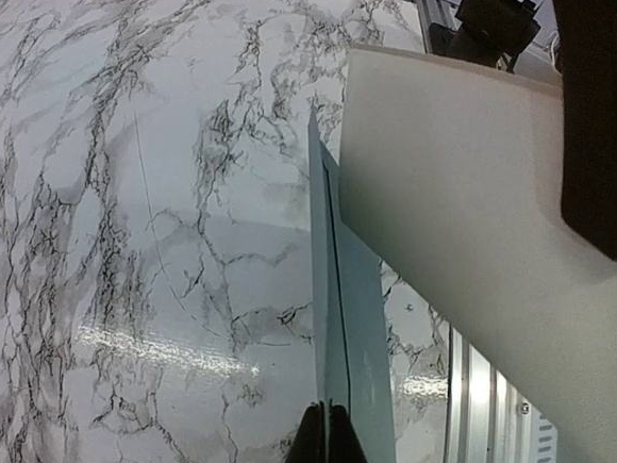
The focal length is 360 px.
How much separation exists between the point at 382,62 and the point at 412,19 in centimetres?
44.9

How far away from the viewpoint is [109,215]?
0.822ft

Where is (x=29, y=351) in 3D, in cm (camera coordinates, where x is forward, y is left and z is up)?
(19.7, 20.4, -8.6)

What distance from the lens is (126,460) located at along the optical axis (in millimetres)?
185

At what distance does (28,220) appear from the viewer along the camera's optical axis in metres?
0.234

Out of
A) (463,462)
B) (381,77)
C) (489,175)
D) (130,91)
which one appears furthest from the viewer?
(130,91)

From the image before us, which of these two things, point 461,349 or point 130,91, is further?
point 130,91

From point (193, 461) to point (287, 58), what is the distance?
0.373m

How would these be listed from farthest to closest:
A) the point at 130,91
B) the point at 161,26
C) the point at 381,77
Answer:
the point at 161,26 → the point at 130,91 → the point at 381,77

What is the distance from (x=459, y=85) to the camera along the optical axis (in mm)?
72

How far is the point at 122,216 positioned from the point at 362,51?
0.226m

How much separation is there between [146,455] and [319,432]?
0.186m

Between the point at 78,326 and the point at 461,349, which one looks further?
the point at 461,349

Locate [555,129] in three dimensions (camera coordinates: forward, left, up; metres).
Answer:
(0.054, -0.045, 0.019)

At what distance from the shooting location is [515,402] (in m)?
0.247

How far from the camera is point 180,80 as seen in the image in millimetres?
317

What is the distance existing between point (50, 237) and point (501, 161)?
295 mm

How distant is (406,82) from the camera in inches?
3.38

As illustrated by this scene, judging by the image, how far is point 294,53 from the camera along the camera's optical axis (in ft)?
1.172

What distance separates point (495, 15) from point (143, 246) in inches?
15.29

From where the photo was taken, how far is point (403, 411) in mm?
231

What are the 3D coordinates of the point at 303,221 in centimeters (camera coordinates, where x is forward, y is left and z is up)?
(27.7, 0.4, 0.7)

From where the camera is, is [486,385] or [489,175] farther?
[486,385]
